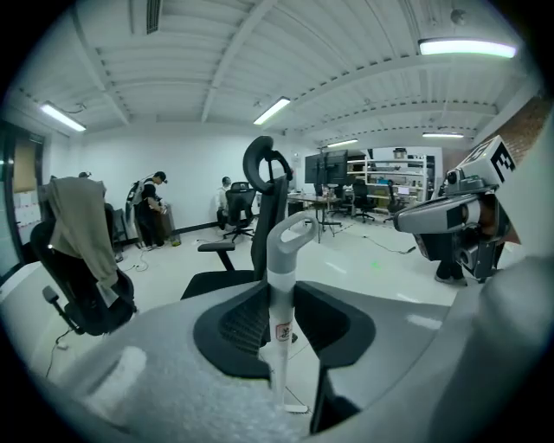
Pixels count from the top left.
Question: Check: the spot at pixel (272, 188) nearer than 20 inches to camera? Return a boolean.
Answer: true

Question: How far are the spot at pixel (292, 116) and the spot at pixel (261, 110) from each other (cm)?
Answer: 90.5 centimetres

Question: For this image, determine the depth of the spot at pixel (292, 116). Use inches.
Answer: 120.7 inches

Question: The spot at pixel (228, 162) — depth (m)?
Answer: 3.088 metres

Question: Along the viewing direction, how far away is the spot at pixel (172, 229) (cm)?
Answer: 234.3 centimetres

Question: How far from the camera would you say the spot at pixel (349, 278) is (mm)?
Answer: 1233 millimetres

